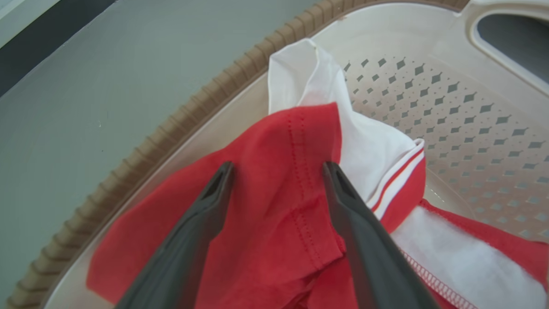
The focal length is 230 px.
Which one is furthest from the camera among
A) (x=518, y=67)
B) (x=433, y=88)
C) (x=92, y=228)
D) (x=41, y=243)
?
(x=41, y=243)

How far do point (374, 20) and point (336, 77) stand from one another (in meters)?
0.058

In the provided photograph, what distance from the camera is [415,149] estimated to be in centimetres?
14.4

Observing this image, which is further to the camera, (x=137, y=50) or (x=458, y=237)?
(x=137, y=50)

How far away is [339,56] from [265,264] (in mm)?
142

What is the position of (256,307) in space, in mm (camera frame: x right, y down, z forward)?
(-11, 96, 135)

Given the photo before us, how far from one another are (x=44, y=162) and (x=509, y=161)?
467 mm

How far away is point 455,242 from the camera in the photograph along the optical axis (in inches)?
5.30

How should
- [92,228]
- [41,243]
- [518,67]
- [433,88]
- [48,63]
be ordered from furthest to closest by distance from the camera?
[48,63]
[41,243]
[433,88]
[518,67]
[92,228]

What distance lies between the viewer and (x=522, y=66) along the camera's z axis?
11.9 cm

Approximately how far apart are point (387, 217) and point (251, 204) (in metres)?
0.089

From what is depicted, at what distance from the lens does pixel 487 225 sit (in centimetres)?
13.0

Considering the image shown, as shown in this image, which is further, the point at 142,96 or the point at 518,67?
the point at 142,96

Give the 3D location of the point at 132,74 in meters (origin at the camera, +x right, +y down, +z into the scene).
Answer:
(-0.187, -0.106, 0.295)

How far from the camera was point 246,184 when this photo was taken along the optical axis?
10.8cm

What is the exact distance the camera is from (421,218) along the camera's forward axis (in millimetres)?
147

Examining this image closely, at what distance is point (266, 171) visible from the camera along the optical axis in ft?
0.351

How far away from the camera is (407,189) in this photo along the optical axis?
0.463 ft

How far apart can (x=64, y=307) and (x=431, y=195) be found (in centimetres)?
28.6

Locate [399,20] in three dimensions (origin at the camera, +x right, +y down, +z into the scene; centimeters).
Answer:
(7.9, -8.4, 13.7)

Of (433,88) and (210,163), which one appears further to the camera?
(433,88)

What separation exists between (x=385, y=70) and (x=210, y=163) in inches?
5.77

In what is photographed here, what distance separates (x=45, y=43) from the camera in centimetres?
30.3
